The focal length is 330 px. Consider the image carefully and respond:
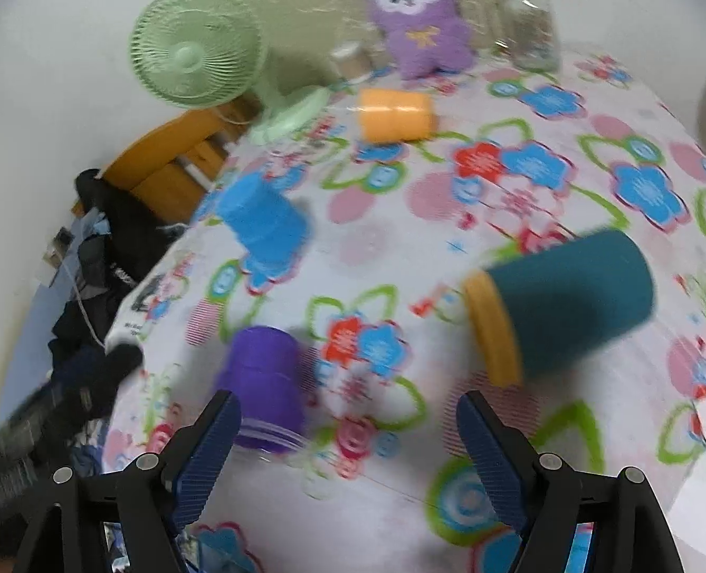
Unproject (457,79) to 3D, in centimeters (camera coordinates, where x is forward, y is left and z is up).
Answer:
(38.5, -15.1, 30.2)

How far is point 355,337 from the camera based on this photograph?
23.6 cm

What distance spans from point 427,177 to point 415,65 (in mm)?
262

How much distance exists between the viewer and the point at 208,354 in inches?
11.64

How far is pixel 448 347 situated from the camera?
0.663 feet

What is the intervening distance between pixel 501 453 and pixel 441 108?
1.304ft

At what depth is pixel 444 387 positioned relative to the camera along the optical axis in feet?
0.620

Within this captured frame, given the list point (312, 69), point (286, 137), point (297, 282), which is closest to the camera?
point (297, 282)

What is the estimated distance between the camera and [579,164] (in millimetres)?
228

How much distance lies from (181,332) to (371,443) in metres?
0.261

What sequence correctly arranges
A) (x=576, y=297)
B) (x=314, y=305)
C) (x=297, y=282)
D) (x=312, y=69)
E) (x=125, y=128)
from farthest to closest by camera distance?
(x=125, y=128) → (x=312, y=69) → (x=297, y=282) → (x=314, y=305) → (x=576, y=297)

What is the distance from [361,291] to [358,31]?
0.507m

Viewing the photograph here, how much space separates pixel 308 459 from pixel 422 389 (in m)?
0.091

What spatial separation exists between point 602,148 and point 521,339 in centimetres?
24.9

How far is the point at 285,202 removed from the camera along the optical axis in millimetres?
289

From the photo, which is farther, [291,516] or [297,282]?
[297,282]

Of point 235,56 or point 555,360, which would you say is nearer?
point 555,360

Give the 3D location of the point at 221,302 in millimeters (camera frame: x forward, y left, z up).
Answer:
(328, 141, -16)

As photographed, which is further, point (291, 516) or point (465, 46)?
point (465, 46)

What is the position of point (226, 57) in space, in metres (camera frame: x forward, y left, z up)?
(0.346, 0.172, 0.323)

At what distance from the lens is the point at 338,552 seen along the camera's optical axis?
0.503ft

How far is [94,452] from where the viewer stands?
776 millimetres

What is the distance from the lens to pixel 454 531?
0.137 m
